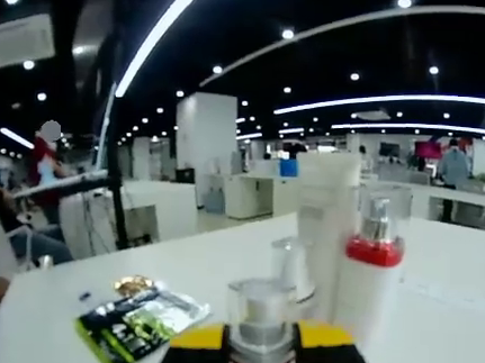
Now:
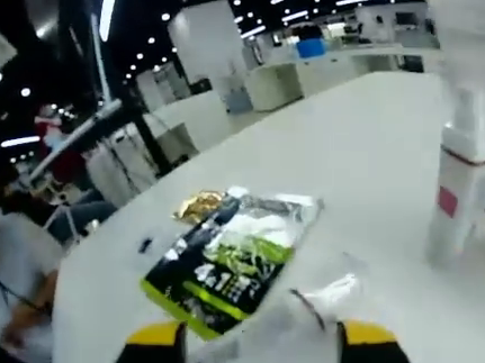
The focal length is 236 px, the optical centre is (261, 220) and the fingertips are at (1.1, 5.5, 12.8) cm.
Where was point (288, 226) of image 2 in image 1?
[183, 319]
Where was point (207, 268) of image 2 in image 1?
[121, 326]
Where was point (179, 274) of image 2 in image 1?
[101, 324]
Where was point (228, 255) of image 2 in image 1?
[138, 324]
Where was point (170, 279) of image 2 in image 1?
[94, 325]
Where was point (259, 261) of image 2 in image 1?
[155, 334]
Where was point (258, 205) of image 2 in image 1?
[170, 299]
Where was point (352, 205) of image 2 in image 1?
[234, 317]
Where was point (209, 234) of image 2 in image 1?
[131, 307]
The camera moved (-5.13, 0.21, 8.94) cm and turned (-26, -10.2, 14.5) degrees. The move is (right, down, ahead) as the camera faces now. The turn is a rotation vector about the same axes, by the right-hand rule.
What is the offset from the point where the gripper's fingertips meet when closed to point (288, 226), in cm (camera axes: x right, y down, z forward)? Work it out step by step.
In image 1: (183, 319)
Lens distortion: too large to triangulate
Depth ≈ 21.2 cm
Right of the camera = (x - centre x) × depth / focal length = (288 - 261) × 21.2 / 236 = 2.4 cm
Down from the camera = (y - centre y) × depth / focal length = (226 - 220) × 21.2 / 236 = 0.5 cm
From the fingertips = (right, down, depth) - fingertips = (2.4, 0.5, 21.2) - (1.1, 5.5, 12.8) = (1.3, -5.0, 8.4) cm
If I closed now, would that point be between the fingertips? no
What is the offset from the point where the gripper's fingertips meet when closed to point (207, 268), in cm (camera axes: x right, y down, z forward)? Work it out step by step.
In image 1: (121, 326)
Lens distortion: too large to triangulate
Depth ≈ 19.5 cm
Right of the camera ≈ -4.6 cm
Down from the camera ≈ 4.1 cm
From the fingertips = (right, down, depth) - fingertips = (-4.6, 4.1, 19.5) - (1.1, 5.5, 12.8) = (-5.7, -1.4, 6.7) cm
If I closed now, would that point be between the fingertips? no
